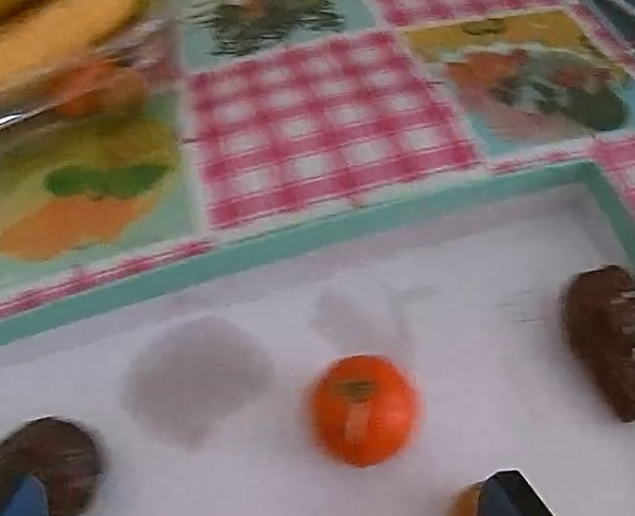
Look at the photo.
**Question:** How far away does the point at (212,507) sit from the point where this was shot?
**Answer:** Approx. 18.8 centimeters.

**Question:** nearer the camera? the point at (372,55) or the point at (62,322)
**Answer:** The point at (62,322).

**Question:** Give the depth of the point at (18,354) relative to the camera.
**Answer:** Approx. 21.7 centimeters.

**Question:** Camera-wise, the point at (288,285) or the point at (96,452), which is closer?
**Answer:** The point at (96,452).

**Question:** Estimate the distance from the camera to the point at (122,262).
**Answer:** Approx. 24.3 centimeters.

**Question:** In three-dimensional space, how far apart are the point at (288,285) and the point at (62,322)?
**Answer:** Approx. 9.2 centimeters.

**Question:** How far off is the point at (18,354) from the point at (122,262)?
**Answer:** Approx. 6.1 centimeters.

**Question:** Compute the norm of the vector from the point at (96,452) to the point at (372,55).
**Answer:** Approx. 24.7 centimeters.

